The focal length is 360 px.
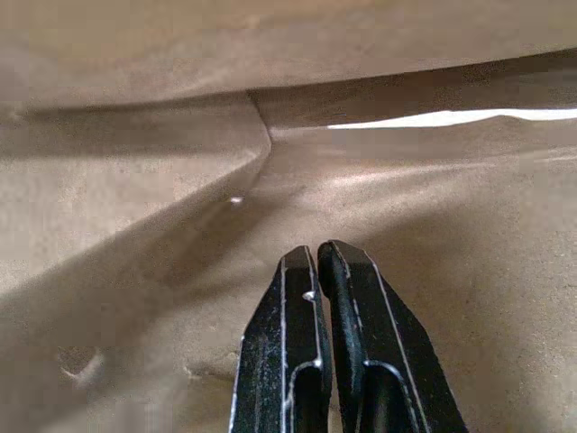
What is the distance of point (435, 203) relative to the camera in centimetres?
11.9

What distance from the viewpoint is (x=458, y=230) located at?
0.375ft

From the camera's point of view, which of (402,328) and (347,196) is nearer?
(402,328)

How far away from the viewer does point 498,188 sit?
4.56 inches

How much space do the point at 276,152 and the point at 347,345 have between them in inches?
3.07

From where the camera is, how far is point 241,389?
0.199 ft

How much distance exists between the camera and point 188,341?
112 mm

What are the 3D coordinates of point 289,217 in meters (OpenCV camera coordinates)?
(0.002, 0.000, 0.127)

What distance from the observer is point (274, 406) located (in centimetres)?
5.8

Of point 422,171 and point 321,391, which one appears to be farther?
point 422,171

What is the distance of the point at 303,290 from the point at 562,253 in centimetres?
8.4

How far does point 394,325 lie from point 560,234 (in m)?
0.075

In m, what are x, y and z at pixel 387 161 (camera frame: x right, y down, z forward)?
(0.037, -0.019, 0.126)

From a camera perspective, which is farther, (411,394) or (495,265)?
(495,265)

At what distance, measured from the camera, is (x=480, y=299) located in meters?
0.105

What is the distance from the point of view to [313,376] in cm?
6.3

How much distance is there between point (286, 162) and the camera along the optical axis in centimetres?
13.0

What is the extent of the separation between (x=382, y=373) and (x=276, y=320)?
2.2 centimetres

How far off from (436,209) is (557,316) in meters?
0.047

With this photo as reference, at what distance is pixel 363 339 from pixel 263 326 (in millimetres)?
19

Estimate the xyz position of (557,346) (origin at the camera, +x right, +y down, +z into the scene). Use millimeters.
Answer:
(79, 38, 102)
